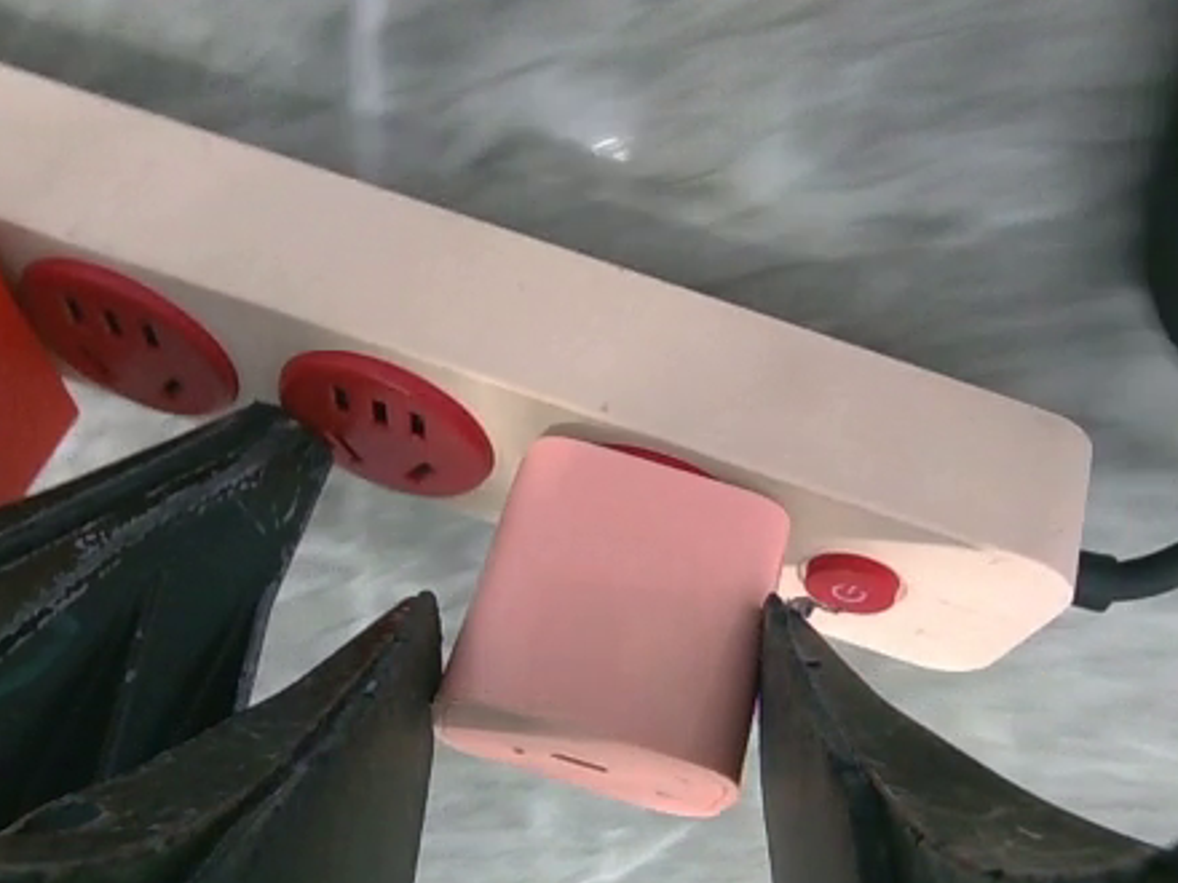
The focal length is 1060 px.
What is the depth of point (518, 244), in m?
0.161
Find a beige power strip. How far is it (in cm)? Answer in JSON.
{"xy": [908, 472], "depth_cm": 15.4}
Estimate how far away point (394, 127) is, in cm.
18.1
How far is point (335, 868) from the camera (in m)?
0.095
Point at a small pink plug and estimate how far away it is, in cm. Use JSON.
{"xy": [603, 659], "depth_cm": 13.8}
